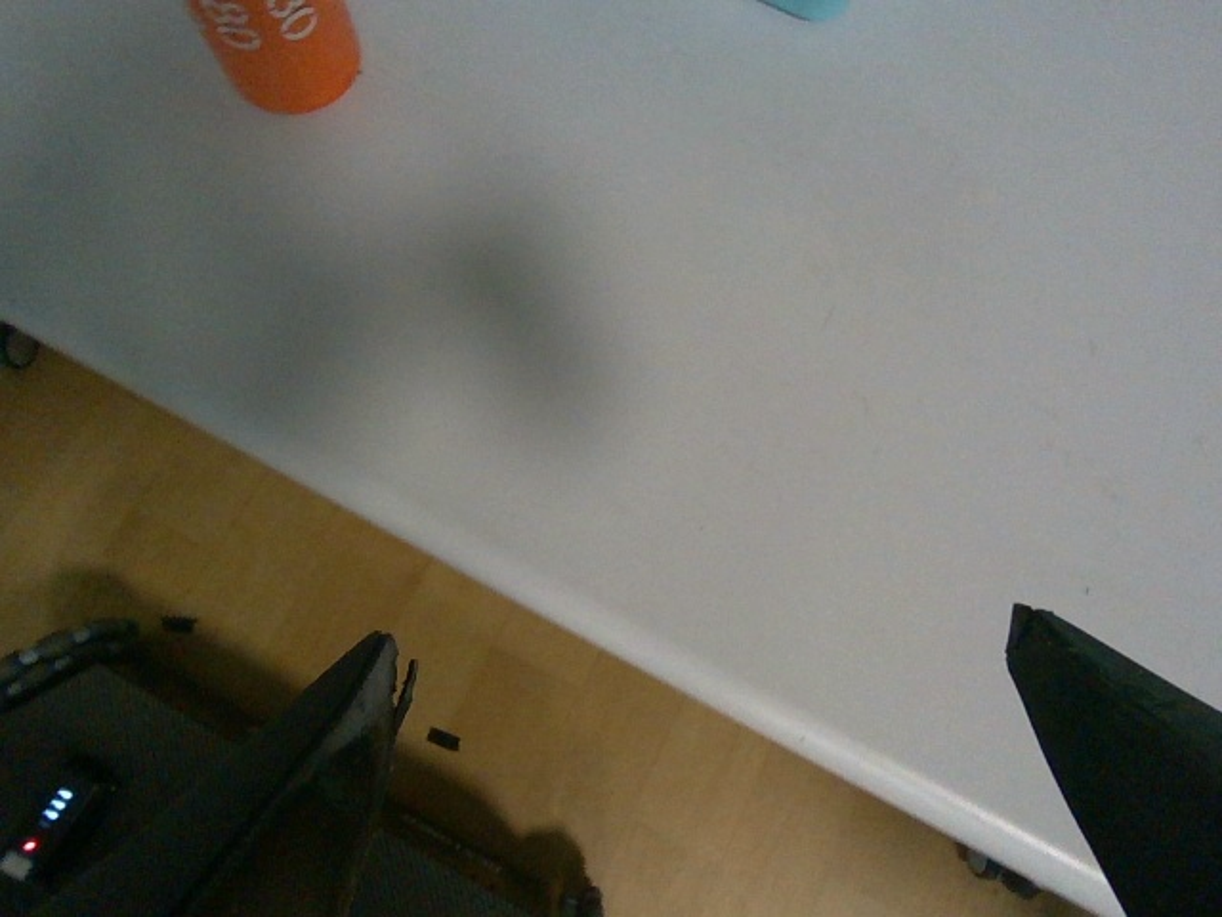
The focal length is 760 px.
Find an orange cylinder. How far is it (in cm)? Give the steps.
Location: (291, 52)
Opposite edges: (216, 56), (359, 56)
Apparent span = 359 − 216 = 143 px
Physical span ≈ 4.3 cm
Distance from the camera = focal length × physical span ÷ apparent span = 760 × 4.3 ÷ 143 = 22.9 cm
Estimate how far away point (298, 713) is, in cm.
8.1
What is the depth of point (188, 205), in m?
0.24
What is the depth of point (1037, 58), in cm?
28.1
